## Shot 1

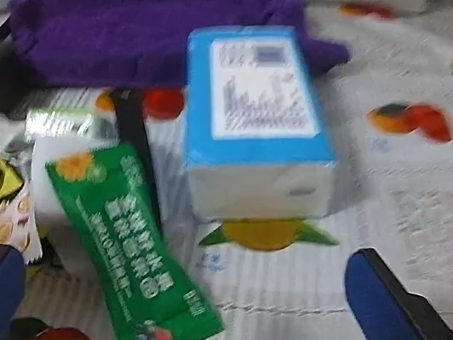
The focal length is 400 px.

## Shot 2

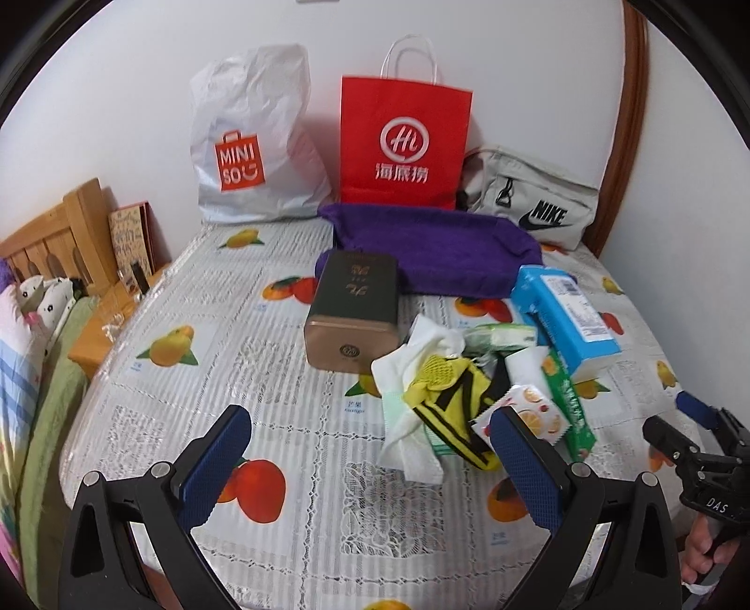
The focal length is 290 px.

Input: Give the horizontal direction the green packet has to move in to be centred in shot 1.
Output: right
